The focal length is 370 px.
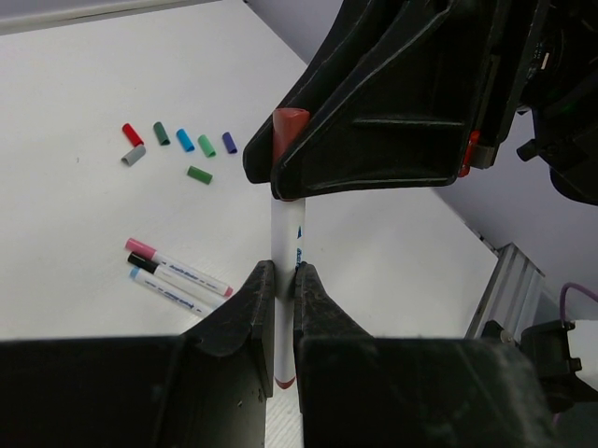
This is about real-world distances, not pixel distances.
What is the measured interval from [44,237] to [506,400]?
419mm

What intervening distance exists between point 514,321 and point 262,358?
639mm

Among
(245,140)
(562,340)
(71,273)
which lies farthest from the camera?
(245,140)

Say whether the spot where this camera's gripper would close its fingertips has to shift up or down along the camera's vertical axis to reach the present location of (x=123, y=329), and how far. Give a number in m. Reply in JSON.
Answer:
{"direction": "down", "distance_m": 0.080}

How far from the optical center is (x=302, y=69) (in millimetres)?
675

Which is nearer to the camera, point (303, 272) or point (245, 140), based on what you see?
point (303, 272)

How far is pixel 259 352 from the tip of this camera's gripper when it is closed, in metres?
0.073

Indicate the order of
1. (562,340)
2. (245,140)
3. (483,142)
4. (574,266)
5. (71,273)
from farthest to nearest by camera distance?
(574,266) → (245,140) → (562,340) → (71,273) → (483,142)

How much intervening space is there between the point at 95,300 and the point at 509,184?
2.131 feet

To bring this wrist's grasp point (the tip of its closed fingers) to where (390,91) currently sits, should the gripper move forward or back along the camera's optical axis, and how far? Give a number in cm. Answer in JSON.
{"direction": "back", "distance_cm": 2.0}

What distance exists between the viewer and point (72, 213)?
1.230ft

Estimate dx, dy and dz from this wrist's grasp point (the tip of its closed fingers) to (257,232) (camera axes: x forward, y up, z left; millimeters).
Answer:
(315, 12, 50)

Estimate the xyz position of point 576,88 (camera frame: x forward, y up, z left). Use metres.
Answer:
(0.193, 0.075, -0.146)

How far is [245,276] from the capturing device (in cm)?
42.8

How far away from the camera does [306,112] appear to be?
123 millimetres

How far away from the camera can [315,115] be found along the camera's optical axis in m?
0.123

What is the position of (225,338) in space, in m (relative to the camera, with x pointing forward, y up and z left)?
(0.075, -0.022, 0.016)

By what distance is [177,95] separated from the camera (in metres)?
0.511

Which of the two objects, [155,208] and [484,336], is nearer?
[155,208]

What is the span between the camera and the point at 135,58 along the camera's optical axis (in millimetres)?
511

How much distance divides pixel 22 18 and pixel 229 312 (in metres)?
0.576

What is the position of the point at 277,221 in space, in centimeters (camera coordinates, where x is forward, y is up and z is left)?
(13.4, 0.3, 0.9)

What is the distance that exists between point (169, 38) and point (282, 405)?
54.2 cm

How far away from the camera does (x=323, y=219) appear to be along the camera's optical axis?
0.524 metres

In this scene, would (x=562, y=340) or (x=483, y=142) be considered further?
(x=562, y=340)

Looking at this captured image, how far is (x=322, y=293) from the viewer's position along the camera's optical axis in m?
0.107
